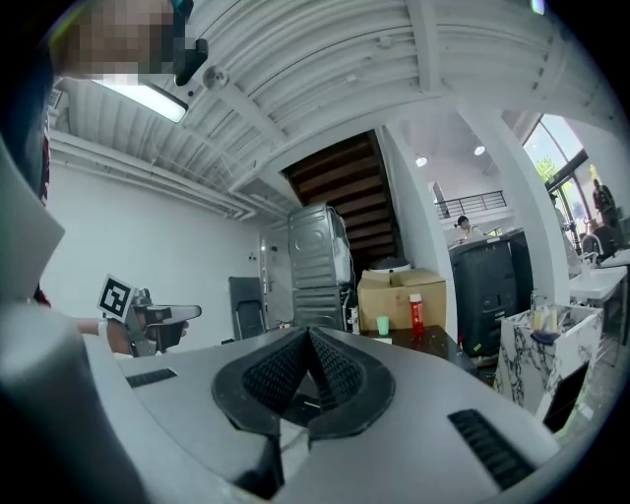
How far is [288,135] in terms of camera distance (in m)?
1.472

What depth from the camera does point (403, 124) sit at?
2.168 metres

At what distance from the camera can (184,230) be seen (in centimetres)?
175.5

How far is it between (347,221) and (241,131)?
1.972m

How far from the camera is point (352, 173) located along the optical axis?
5.912ft

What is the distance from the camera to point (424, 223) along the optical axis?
1.035 m

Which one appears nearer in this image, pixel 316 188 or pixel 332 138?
pixel 332 138

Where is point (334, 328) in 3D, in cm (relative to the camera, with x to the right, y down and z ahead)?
(17.9, 68.2, 122.6)

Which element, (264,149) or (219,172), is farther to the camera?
(219,172)

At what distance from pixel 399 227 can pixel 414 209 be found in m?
1.531

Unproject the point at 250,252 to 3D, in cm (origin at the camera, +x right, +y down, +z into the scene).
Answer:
(-123.4, 1.9, 275.8)

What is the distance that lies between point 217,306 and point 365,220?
105.92 inches

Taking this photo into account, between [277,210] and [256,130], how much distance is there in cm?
144.6

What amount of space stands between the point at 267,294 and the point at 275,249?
3.400 feet

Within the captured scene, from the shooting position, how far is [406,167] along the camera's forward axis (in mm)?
1102

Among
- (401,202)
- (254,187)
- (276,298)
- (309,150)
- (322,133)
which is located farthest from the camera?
(276,298)

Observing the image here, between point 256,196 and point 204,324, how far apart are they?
6.741 ft

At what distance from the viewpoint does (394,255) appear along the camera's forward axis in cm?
260.4

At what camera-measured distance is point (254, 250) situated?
2.851m

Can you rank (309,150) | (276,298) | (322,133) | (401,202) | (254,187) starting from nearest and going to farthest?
(322,133)
(309,150)
(401,202)
(254,187)
(276,298)

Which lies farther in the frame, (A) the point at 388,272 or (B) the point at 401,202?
(B) the point at 401,202

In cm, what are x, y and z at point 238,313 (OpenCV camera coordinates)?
(-118.0, 97.3, 208.7)

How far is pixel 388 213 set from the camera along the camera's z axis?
2.130 metres
